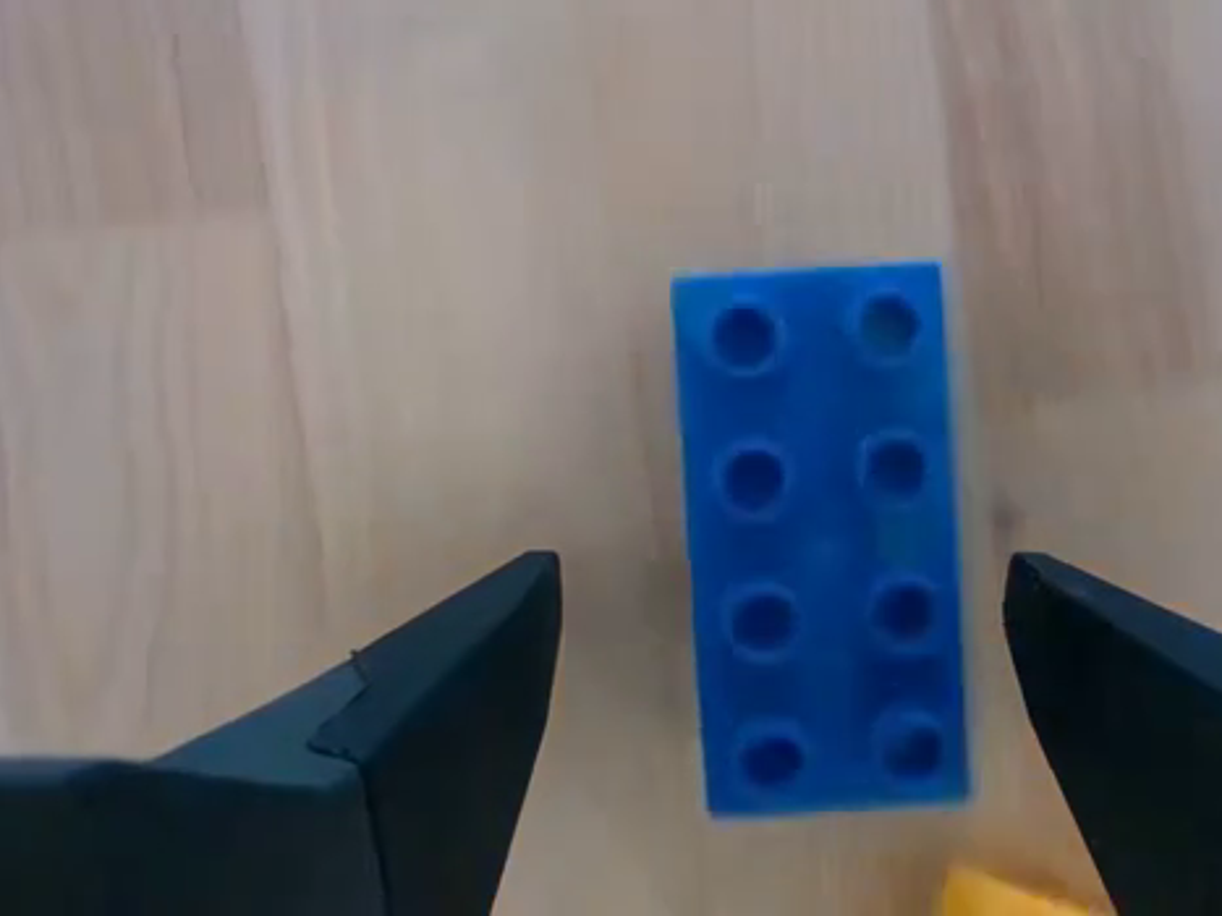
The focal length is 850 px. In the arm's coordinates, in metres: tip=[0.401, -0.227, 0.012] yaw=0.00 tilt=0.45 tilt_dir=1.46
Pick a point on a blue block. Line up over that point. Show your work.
Blue block: pixel (828, 535)
Where the gripper would land: (777, 600)
Error right in the image ≈ 0.004 m
Error up in the image ≈ 0.009 m
Image right, in the arm's axes = (cos(yaw), sin(yaw)) = (cos(0.00), sin(0.00)) = (1.000, 0.000)
Image up, in the arm's axes = (-sin(yaw), cos(yaw)) = (0.000, 1.000)
Move = error right * image right + error up * image up = 0.004 * (1.000, 0.000) + 0.009 * (0.000, 1.000) = (0.004, 0.009) m
Goal = tip + move = (0.401, -0.227) + (0.004, 0.009) = (0.405, -0.218) m
Length of the move = sqrt(0.004^2 + 0.009^2) = 0.010 m
Lined up before moving (within 0.02 m)? 0.010 < 0.02, so yes
